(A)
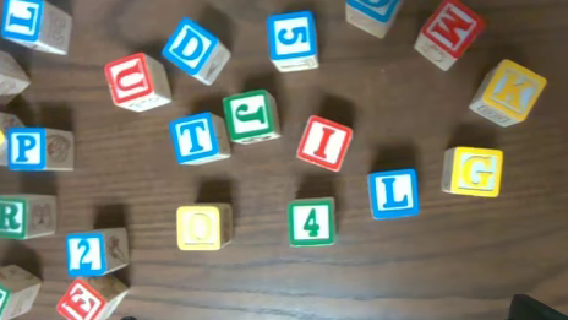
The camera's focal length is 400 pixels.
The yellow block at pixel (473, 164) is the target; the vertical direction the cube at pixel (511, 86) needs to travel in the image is down.
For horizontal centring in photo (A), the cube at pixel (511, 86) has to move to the left.
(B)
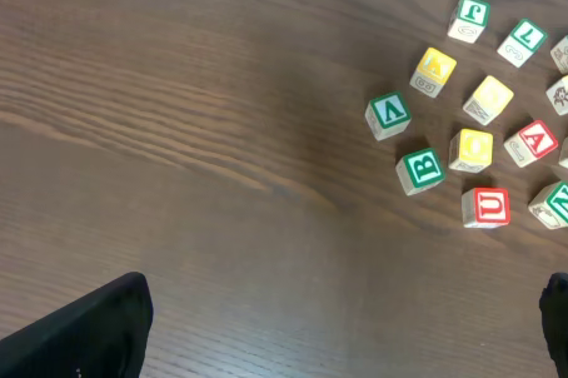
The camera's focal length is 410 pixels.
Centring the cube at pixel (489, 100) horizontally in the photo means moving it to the left.
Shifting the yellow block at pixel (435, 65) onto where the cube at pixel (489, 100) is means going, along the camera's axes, 5 centimeters right, 3 centimeters down and 1 centimeter back.
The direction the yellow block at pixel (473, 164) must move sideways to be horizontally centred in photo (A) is left.
